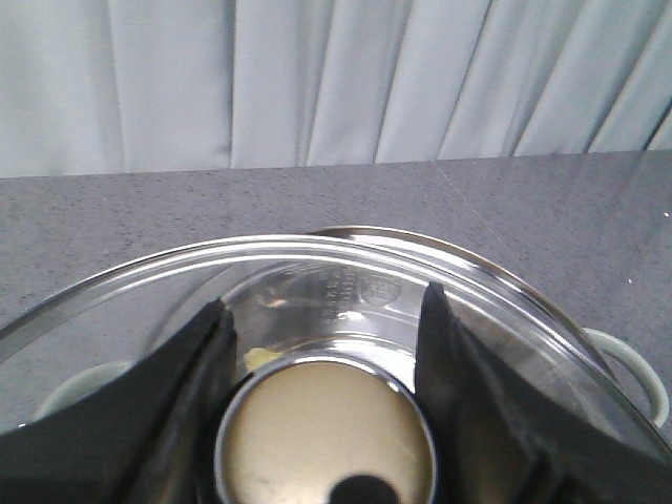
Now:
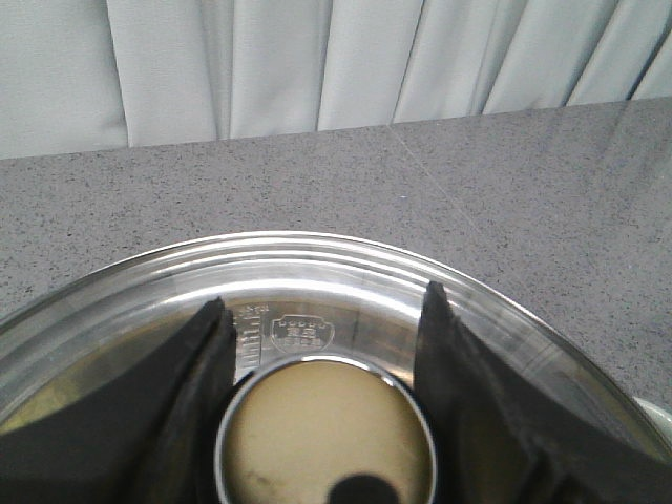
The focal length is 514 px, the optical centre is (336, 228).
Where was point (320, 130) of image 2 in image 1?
[378, 163]
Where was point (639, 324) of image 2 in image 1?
[633, 323]
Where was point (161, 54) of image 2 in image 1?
[264, 99]
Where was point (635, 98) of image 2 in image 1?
[650, 148]
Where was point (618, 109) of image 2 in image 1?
[634, 158]
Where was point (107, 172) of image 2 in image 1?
[216, 186]
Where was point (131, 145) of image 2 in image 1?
[232, 167]
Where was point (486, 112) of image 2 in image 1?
[516, 155]
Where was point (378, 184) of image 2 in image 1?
[424, 206]
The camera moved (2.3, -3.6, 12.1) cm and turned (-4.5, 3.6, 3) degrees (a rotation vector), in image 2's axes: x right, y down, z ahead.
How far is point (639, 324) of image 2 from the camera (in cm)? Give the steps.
In image 1: (633, 323)
Lens distortion: small
Without the rotation = (633, 323) rotated by (4.5, -3.6, -3) degrees = (592, 265)
Parallax in y = 265 - 324 = -59 px
Pixels from centre = 265 - 228 = 37 px
Depth = (focal length × move down - pixels from centre × move ahead) / parallax = (514 × (-3.6) - 37 × 12.1) / (-59) = (-1850.4 - 447.7) / (-59) = -2298.1 / (-59) = 39.0 cm
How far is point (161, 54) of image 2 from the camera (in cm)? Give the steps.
In image 1: (264, 99)
Lens distortion: small
Without the rotation = (264, 99) rotated by (4.5, -3.6, -3) degrees = (221, 58)
Parallax in x = 221 - 161 = 60 px
Pixels from centre = 221 - 336 = -115 px
Depth = (focal length × move right - pixels from centre × move ahead) / parallax = (514 × 2.3 - (-115) × 12.1) / 60 = (1182.2 - (-1391.5)) / 60 = 2573.7 / 60 = 42.9 cm
